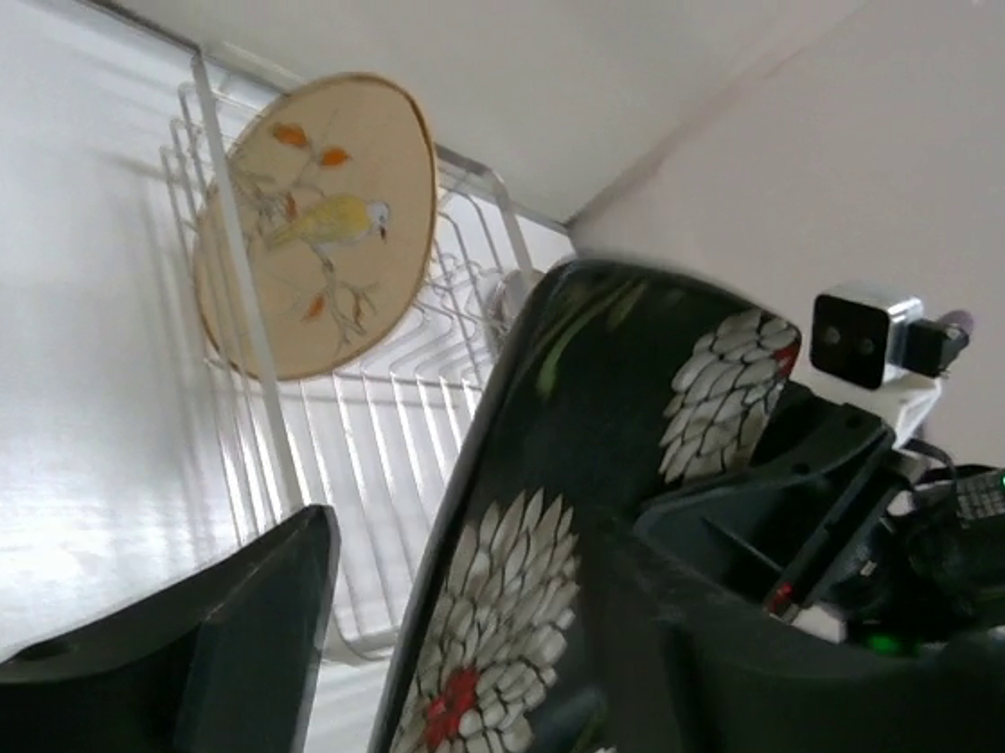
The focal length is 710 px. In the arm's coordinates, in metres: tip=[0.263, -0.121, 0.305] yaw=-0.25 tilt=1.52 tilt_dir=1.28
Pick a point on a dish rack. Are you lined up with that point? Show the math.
Dish rack: pixel (360, 439)
Going straight down, the gripper lands at: (27, 743)
Error right in the picture ≈ 0.159 m
Error up in the picture ≈ 0.250 m
Picture right, in the arm's axes = (cos(yaw), sin(yaw)) = (cos(-0.25), sin(-0.25)) = (0.969, -0.247)
Picture up, in the arm's axes = (-sin(yaw), cos(yaw)) = (0.247, 0.969)
Move = error right * picture right + error up * picture up = 0.159 * (0.969, -0.247) + 0.250 * (0.247, 0.969) = (0.216, 0.203) m
Goal = tip + move = (0.263, -0.121) + (0.216, 0.203) = (0.479, 0.082) m
Distance to move = sqrt(0.216^2 + 0.203^2) = 0.296 m
Lined up (within 0.02 m)? 0.296 >= 0.02, so no
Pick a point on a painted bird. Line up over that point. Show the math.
Painted bird: pixel (340, 220)
Going straight down, the gripper lands at: (27, 743)
Error right in the picture ≈ 0.046 m
Error up in the picture ≈ 0.299 m
Picture right, in the arm's axes = (cos(yaw), sin(yaw)) = (cos(-0.25), sin(-0.25)) = (0.969, -0.247)
Picture up, in the arm's axes = (-sin(yaw), cos(yaw)) = (0.247, 0.969)
Move = error right * picture right + error up * picture up = 0.046 * (0.969, -0.247) + 0.299 * (0.247, 0.969) = (0.118, 0.278) m
Goal = tip + move = (0.263, -0.121) + (0.118, 0.278) = (0.381, 0.157) m
Distance to move = sqrt(0.118^2 + 0.278^2) = 0.302 m
Lined up before moving (within 0.02 m)? 0.302 >= 0.02, so no
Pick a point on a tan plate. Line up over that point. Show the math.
Tan plate: pixel (333, 169)
Going straight down, the gripper lands at: (27, 743)
Error right in the picture ≈ 0.029 m
Error up in the picture ≈ 0.326 m
Picture right, in the arm's axes = (cos(yaw), sin(yaw)) = (cos(-0.25), sin(-0.25)) = (0.969, -0.247)
Picture up, in the arm's axes = (-sin(yaw), cos(yaw)) = (0.247, 0.969)
Move = error right * picture right + error up * picture up = 0.029 * (0.969, -0.247) + 0.326 * (0.247, 0.969) = (0.109, 0.309) m
Goal = tip + move = (0.263, -0.121) + (0.109, 0.309) = (0.372, 0.188) m
Distance to move = sqrt(0.109^2 + 0.309^2) = 0.328 m
Lined up before moving (within 0.02 m)? 0.328 >= 0.02, so no
